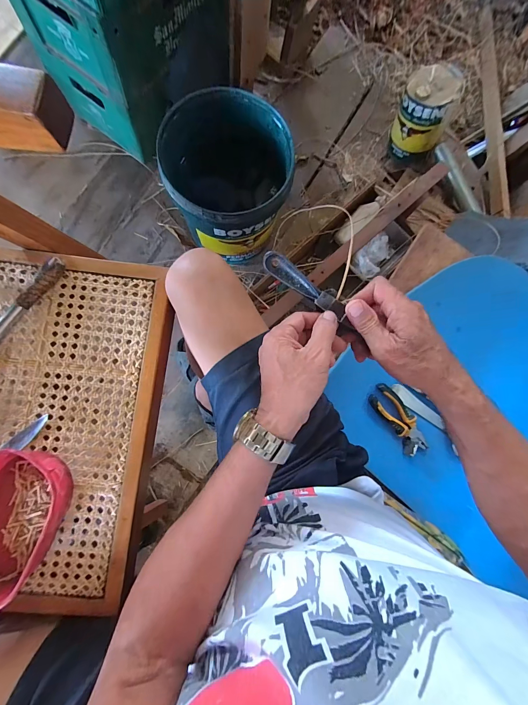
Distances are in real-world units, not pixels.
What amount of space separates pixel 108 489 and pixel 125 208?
0.861 metres

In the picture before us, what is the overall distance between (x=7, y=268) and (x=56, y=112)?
325 millimetres

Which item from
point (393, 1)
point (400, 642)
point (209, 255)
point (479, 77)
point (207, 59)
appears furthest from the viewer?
point (393, 1)

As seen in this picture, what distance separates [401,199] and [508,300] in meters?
0.319

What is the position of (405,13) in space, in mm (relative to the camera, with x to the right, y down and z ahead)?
(620, -1488, 1316)

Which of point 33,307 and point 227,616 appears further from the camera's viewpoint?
point 33,307

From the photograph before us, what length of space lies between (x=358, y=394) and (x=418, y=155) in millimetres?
960

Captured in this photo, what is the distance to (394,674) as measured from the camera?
160 mm

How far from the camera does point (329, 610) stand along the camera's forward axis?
0.215 meters

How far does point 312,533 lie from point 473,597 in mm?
137

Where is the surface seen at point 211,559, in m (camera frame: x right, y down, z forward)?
(-0.047, 0.184, 0.267)

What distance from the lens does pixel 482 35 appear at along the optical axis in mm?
1251

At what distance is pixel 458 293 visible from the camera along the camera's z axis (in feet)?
2.011

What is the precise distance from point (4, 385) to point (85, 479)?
0.592 ft

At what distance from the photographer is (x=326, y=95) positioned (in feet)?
3.453

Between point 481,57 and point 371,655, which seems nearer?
point 371,655

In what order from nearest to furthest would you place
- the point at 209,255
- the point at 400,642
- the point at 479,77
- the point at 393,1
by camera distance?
the point at 400,642, the point at 209,255, the point at 479,77, the point at 393,1

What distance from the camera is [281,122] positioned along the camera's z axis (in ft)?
2.213

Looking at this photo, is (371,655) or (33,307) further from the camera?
(33,307)

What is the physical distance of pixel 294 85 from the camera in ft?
3.406

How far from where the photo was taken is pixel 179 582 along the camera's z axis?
0.255m

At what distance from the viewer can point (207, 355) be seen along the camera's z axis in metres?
0.434

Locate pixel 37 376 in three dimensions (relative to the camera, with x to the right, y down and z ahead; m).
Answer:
(-0.332, 0.036, 0.440)
